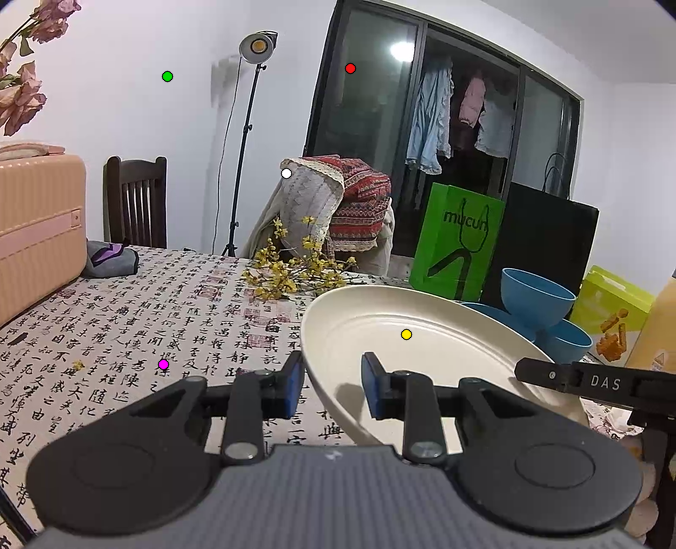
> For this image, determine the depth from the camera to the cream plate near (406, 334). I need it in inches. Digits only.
8.6
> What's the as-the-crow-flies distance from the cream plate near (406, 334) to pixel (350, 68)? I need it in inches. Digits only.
88.8
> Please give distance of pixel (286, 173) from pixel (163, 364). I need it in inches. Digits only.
42.4
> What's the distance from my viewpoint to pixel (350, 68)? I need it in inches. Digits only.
73.4
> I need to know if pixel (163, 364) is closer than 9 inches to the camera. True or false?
False.
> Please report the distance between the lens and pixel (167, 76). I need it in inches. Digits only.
36.5
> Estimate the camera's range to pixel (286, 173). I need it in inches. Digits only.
49.7
